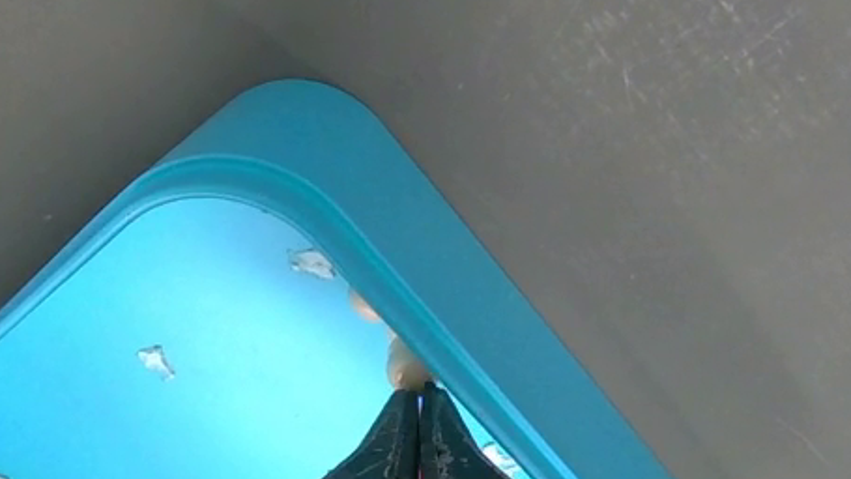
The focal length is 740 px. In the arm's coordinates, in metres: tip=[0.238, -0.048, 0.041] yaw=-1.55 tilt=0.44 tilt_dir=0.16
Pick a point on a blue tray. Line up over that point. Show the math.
Blue tray: pixel (129, 401)
Where the gripper would land: (431, 335)
Error right in the picture ≈ -0.076 m
Error up in the picture ≈ -0.020 m
Picture right, in the arm's axes = (cos(yaw), sin(yaw)) = (cos(-1.55), sin(-1.55)) = (0.021, -1.000)
Picture up, in the arm's axes = (-sin(yaw), cos(yaw)) = (1.000, 0.021)
Move = error right × picture right + error up × picture up = -0.076 × (0.021, -1.000) + (-0.020) × (1.000, 0.021) = (-0.022, 0.076) m
Target = tip + move = (0.238, -0.048) + (-0.022, 0.076) = (0.216, 0.028) m
Distance to move = √((-0.022)² + 0.076²) = 0.079 m
Already lined up (within 0.02 m)? 0.079 ≥ 0.02, so no
